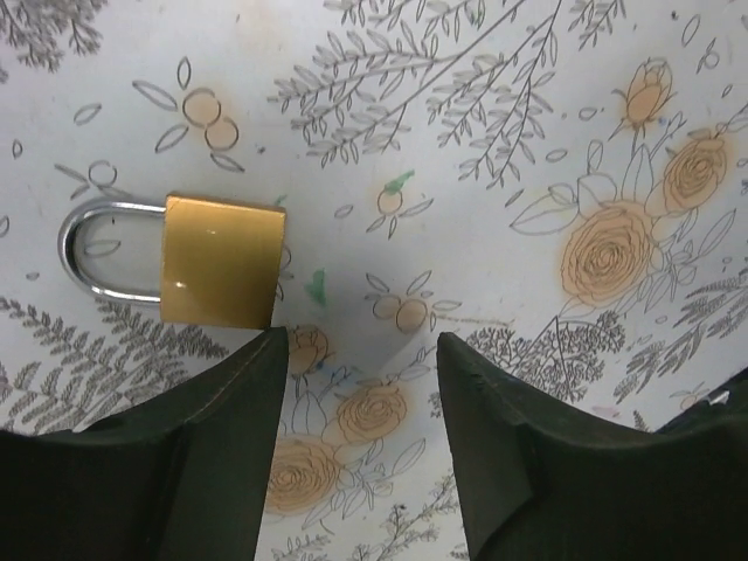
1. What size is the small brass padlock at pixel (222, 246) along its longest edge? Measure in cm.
6cm
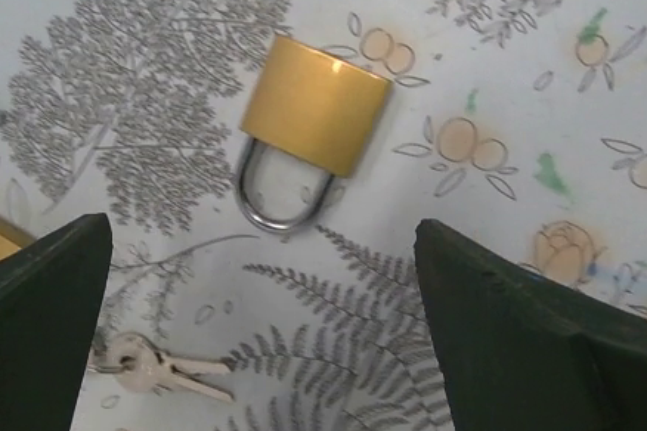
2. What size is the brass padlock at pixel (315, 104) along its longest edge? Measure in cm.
6cm
